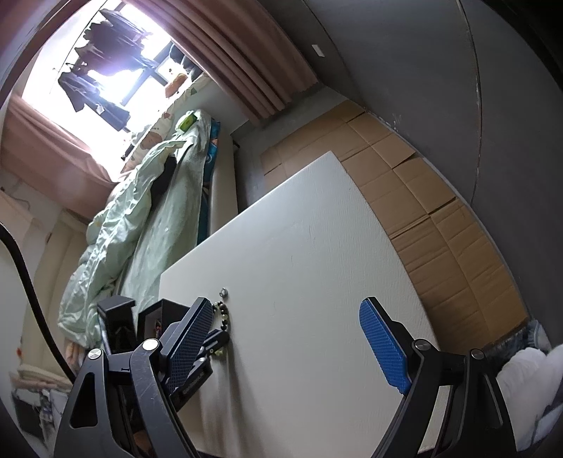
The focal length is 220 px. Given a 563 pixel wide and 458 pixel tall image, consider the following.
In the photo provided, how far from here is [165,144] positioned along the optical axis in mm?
728

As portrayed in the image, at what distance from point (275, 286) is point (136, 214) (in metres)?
0.72

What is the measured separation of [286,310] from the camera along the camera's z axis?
223mm

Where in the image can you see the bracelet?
[223,314]

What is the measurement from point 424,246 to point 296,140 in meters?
0.93

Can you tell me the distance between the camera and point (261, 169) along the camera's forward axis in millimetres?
1218

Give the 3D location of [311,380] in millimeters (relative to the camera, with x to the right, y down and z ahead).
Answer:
(25, 128, 172)

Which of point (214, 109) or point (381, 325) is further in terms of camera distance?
point (214, 109)

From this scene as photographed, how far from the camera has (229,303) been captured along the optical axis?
0.28 meters

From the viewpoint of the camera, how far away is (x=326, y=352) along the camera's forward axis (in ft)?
0.58

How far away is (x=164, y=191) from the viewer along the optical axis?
2.407 feet

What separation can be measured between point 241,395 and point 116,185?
2021mm

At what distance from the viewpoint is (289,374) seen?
0.19m

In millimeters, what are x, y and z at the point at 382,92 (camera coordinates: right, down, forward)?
(373, -574, 619)

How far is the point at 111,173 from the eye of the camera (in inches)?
55.48

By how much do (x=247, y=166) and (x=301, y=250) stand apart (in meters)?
1.23

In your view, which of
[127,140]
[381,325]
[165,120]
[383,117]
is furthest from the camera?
[127,140]

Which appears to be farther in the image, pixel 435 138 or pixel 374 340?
pixel 435 138
